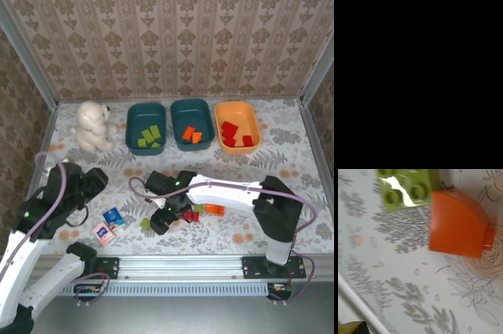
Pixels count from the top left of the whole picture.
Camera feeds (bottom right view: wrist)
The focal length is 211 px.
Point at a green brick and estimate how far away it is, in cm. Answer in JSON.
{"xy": [406, 176], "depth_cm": 11.7}
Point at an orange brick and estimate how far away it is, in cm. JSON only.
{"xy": [458, 225], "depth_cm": 10.6}
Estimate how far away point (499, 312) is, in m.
0.150
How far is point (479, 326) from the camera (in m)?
0.158
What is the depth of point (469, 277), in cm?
14.8
